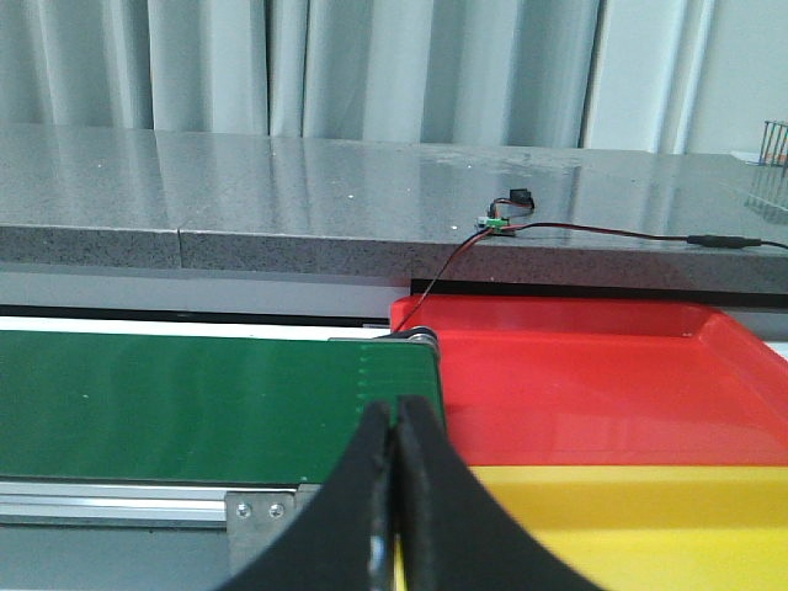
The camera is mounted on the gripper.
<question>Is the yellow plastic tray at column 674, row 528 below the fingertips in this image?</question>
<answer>Yes.</answer>
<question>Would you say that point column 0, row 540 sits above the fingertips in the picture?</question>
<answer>No.</answer>
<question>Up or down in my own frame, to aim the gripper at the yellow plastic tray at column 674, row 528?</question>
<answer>Down.</answer>
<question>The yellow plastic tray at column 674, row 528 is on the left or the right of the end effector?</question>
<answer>Right.</answer>
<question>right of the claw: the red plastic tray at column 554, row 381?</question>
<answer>Yes.</answer>
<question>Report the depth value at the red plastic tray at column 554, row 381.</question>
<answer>52.1 cm.</answer>
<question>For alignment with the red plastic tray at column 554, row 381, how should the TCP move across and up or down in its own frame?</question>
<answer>Right by 13.5 cm, then down by 19.2 cm.</answer>
